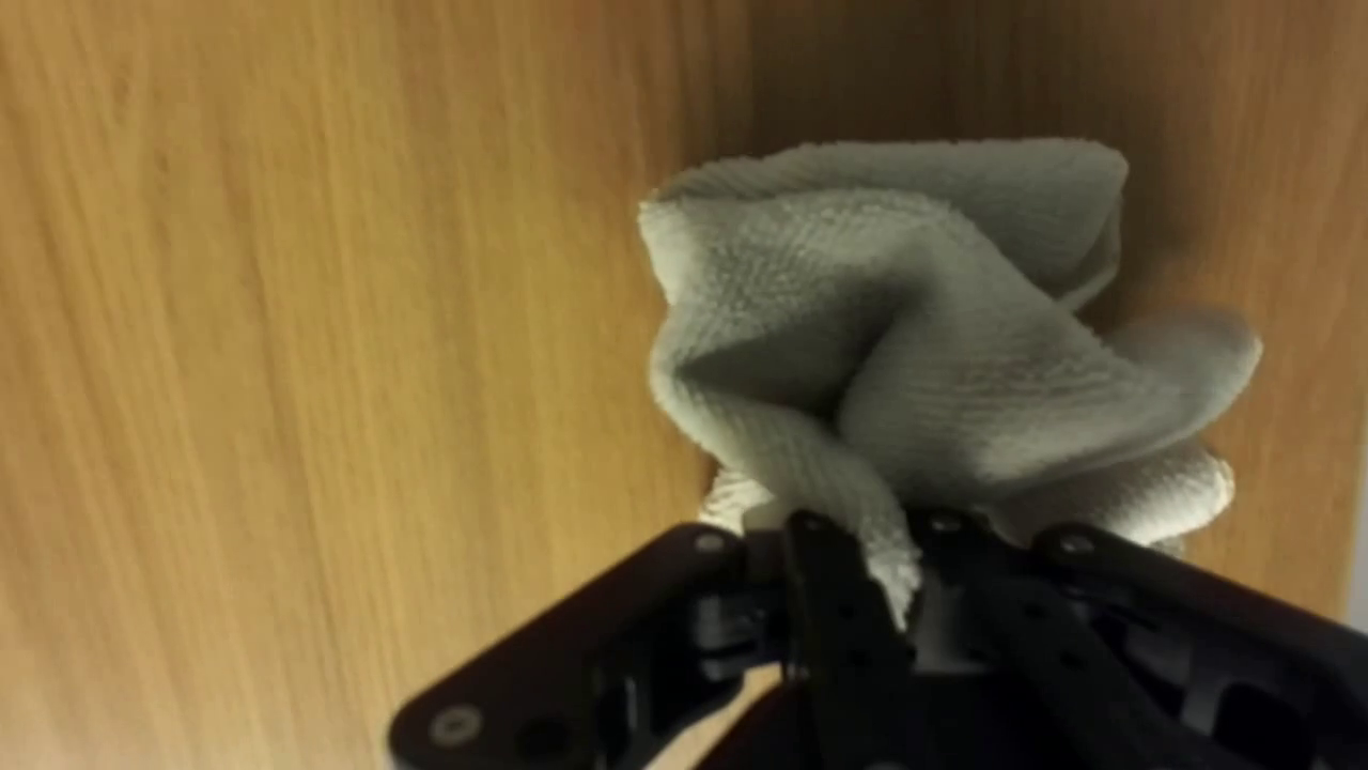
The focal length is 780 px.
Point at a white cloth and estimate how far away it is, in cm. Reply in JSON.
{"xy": [962, 353], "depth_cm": 13.1}
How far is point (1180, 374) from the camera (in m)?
0.134
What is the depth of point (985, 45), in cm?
15.5
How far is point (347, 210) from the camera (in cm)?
16.4
